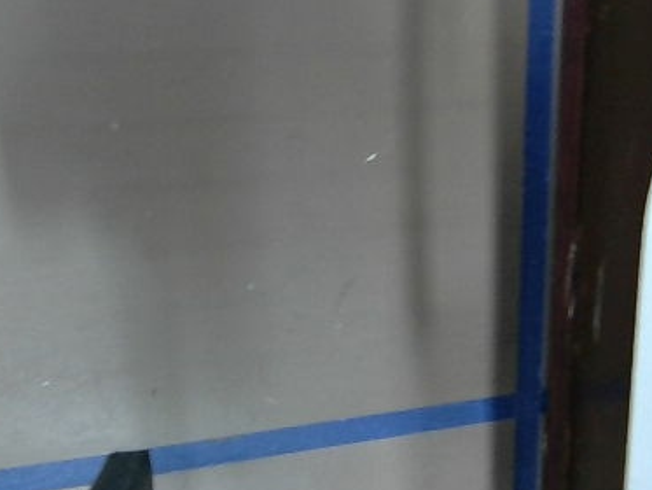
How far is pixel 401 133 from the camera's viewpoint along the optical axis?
268mm

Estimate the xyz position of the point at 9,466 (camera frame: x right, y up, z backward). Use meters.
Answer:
(-0.103, -0.072, -0.270)

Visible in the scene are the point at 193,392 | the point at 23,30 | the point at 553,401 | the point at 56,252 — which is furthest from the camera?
the point at 553,401

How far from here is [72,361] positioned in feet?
0.866

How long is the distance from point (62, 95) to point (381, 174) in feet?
0.339

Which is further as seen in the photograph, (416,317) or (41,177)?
(416,317)

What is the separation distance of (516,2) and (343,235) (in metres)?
0.095

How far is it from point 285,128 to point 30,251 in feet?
0.285

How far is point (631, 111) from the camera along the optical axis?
0.789 ft

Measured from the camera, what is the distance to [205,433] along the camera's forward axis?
0.931 feet

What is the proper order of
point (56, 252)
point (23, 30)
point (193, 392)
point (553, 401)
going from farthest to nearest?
point (553, 401) → point (193, 392) → point (56, 252) → point (23, 30)

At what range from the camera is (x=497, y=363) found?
0.304 metres

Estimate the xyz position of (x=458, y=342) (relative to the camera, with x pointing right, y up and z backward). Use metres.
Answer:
(0.048, -0.035, -0.297)

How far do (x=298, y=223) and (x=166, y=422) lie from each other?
0.081 meters

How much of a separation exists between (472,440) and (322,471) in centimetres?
5.8

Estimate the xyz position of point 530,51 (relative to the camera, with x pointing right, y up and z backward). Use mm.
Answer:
(68, 64, -269)

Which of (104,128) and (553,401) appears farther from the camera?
(553,401)

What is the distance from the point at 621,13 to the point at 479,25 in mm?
44

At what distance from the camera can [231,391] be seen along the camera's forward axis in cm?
28.1

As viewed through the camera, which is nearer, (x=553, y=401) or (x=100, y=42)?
(x=100, y=42)

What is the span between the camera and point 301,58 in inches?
9.93

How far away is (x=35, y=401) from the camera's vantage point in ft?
0.870

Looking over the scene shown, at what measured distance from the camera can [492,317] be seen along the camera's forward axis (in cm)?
29.7
